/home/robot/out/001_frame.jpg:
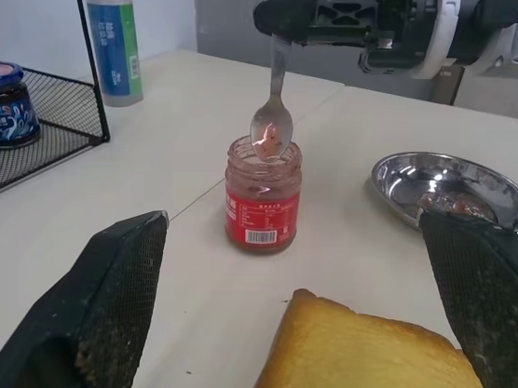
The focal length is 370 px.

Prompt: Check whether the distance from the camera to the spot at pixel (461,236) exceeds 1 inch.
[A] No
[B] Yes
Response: B

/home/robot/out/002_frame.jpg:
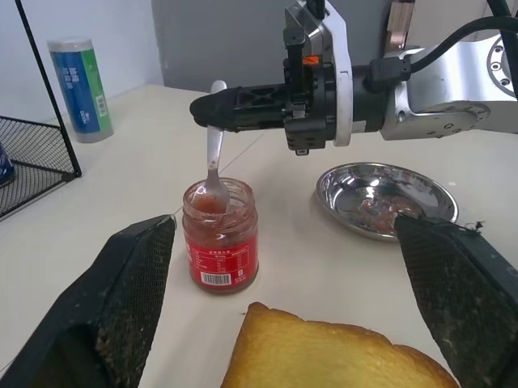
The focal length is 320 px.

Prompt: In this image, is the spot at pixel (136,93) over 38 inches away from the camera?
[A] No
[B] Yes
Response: A

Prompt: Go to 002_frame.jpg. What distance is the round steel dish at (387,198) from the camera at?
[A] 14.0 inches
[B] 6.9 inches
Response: A

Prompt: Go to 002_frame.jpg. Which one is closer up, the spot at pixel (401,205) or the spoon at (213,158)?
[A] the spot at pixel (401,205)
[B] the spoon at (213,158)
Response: B

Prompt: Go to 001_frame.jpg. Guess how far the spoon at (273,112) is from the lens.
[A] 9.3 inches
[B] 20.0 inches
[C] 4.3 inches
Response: A

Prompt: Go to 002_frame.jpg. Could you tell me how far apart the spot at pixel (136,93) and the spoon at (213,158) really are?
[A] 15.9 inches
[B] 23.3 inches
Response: B

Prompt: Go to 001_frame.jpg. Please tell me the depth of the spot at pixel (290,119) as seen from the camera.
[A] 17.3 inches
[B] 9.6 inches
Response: B

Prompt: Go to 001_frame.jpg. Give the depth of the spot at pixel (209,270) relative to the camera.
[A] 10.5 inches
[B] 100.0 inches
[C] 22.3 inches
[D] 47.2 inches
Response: A

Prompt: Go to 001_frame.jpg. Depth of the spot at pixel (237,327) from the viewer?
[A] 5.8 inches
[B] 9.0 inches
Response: B

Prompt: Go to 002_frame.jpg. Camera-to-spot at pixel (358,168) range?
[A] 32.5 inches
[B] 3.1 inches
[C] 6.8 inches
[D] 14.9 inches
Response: D

